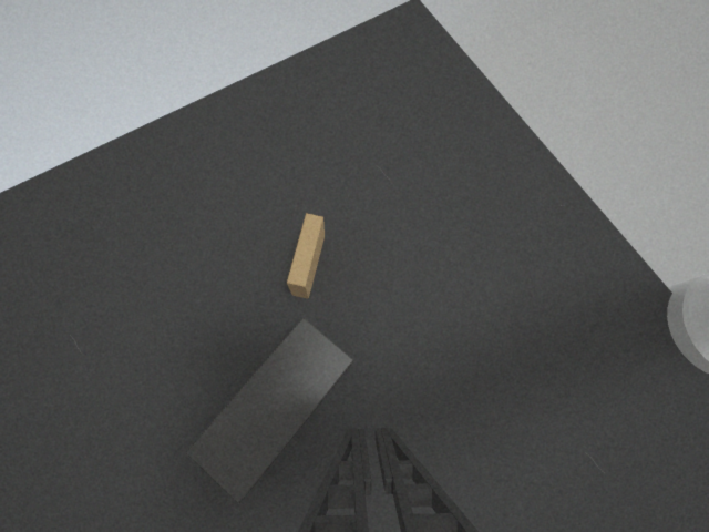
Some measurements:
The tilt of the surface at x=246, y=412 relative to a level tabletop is 0 deg.
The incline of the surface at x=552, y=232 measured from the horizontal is 0 deg.
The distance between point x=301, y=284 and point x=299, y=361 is 58 millimeters.
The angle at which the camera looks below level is 73 deg.
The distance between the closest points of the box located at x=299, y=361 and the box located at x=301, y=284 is 24 millimeters.
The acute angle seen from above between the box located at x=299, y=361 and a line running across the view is 51 deg.
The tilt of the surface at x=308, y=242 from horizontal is 1 deg.
